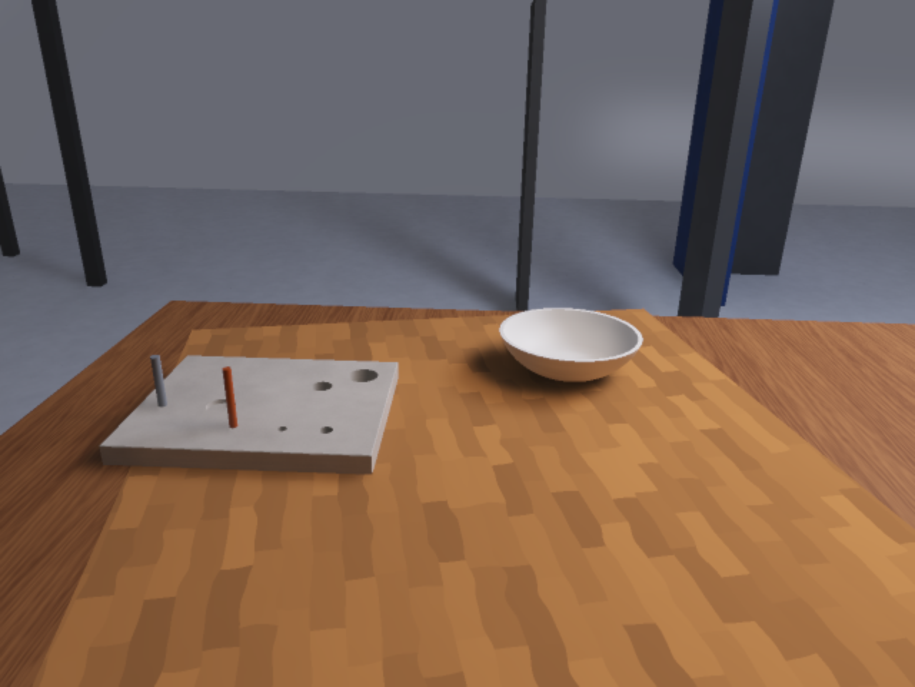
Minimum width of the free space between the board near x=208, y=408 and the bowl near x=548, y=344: 8.2 cm
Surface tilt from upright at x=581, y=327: 35 degrees
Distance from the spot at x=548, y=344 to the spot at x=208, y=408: 27.3 cm
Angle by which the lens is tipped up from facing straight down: 67 degrees
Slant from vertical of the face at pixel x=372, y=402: 90 degrees
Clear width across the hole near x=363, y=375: 2.2 cm
